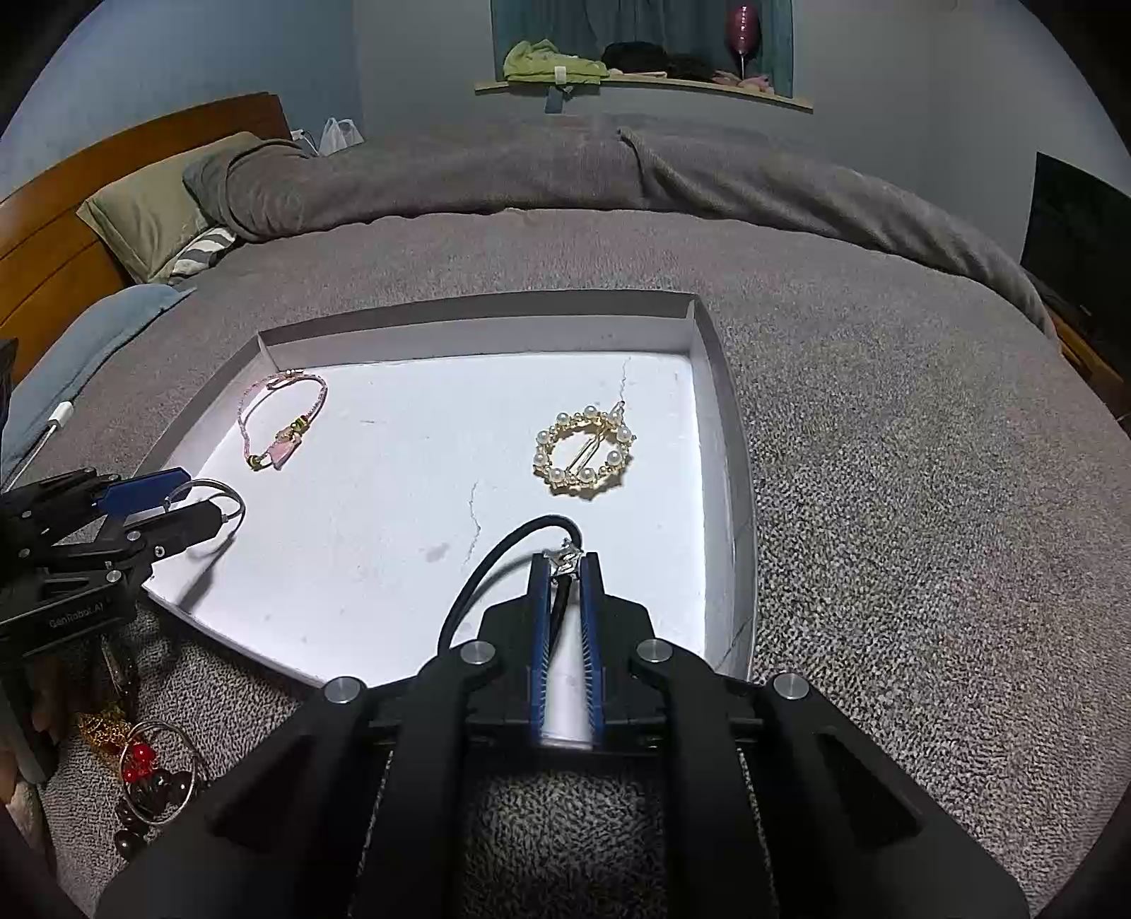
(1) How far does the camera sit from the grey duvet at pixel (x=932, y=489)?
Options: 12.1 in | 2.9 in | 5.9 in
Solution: 5.9 in
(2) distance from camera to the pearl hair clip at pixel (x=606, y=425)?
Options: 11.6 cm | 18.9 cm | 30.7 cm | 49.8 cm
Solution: 18.9 cm
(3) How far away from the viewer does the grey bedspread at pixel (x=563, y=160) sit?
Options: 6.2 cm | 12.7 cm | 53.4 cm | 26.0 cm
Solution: 53.4 cm
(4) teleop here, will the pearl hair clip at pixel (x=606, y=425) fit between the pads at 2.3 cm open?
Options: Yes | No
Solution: No
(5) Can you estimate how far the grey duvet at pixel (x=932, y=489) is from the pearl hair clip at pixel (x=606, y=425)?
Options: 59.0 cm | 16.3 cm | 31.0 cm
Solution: 16.3 cm
